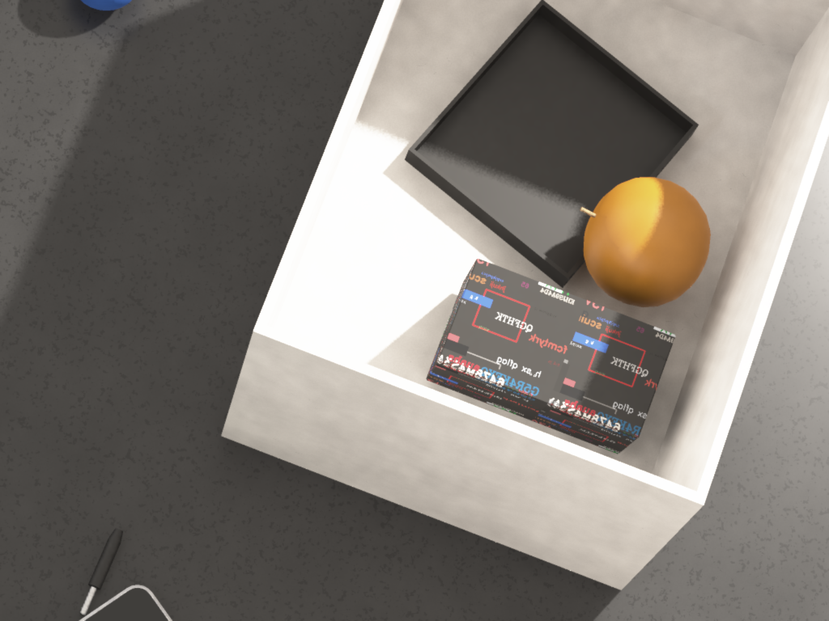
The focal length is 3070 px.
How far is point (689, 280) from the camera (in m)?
1.856
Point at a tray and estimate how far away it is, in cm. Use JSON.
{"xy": [548, 139], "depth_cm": 193.7}
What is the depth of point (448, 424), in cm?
168.0
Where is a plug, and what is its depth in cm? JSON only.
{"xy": [102, 568], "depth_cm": 181.4}
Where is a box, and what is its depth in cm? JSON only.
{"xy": [550, 356], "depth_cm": 181.5}
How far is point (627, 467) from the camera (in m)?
1.655
